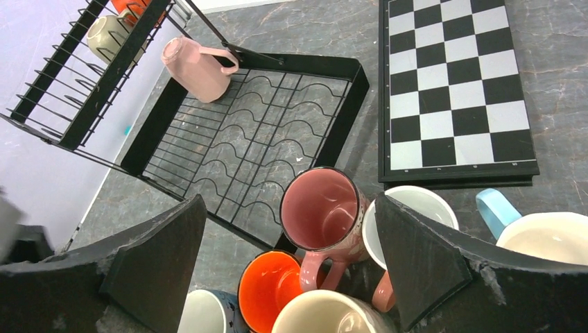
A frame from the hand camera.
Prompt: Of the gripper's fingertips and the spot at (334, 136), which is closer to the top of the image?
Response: the spot at (334, 136)

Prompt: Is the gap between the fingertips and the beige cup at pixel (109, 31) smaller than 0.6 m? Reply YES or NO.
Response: YES

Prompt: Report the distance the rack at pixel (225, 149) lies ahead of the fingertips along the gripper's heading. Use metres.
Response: 0.277 m

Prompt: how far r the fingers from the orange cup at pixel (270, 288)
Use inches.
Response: 10.0 in

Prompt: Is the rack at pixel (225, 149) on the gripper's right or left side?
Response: left

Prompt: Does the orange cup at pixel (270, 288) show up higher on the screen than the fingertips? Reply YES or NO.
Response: NO

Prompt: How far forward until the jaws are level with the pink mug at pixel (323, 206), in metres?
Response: 0.122 m

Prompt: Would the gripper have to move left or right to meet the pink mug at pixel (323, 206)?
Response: right

